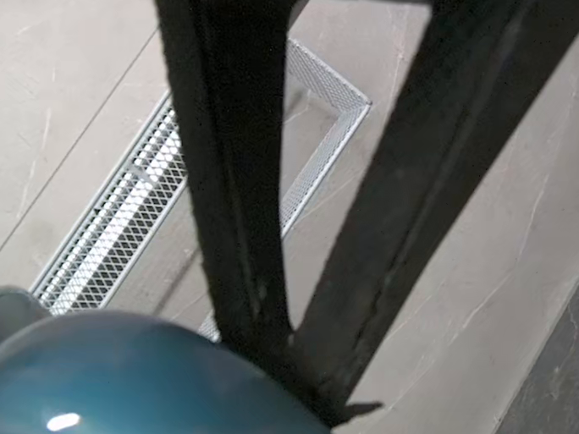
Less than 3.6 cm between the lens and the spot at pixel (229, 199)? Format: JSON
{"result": false}

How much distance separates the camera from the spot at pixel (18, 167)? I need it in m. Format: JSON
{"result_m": 0.576}

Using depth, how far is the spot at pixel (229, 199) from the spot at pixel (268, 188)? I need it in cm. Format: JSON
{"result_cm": 0.7}

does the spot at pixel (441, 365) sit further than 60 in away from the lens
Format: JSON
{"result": false}

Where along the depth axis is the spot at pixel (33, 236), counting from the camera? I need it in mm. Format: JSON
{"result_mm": 577}

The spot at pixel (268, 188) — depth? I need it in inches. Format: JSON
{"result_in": 3.5}

